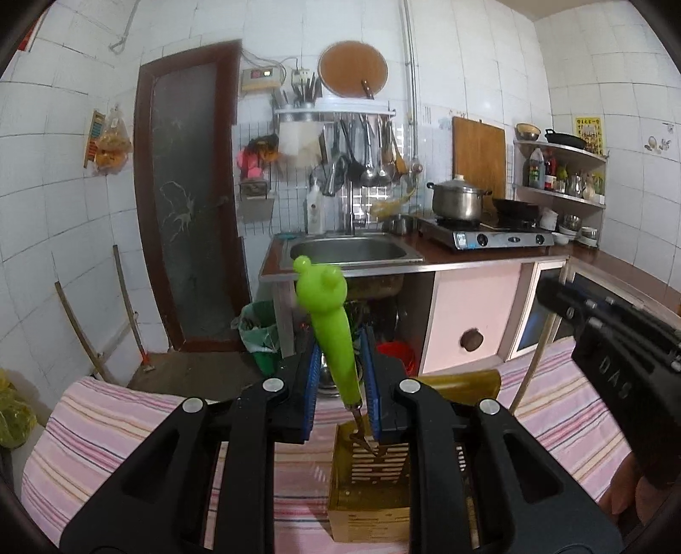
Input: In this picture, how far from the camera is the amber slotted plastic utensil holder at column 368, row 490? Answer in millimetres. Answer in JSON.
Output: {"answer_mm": 200}
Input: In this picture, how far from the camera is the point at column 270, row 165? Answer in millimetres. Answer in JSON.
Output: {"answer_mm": 1196}
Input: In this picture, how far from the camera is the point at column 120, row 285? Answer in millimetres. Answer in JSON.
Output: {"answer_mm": 1216}
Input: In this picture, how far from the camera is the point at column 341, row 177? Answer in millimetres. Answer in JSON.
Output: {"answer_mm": 1171}
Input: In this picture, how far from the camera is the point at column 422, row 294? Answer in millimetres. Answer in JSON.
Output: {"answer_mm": 1009}
